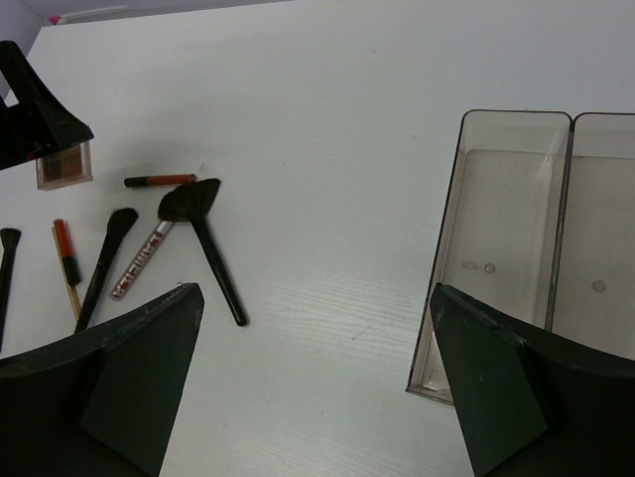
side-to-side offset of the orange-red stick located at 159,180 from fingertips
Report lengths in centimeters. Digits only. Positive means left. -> 19.1
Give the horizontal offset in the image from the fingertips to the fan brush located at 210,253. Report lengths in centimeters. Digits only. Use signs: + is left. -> 11.0
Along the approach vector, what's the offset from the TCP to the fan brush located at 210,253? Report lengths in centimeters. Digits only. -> 17.5
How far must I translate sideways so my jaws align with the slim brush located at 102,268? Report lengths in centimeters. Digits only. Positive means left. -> 24.8
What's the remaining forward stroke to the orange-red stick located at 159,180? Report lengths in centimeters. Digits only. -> 28.1
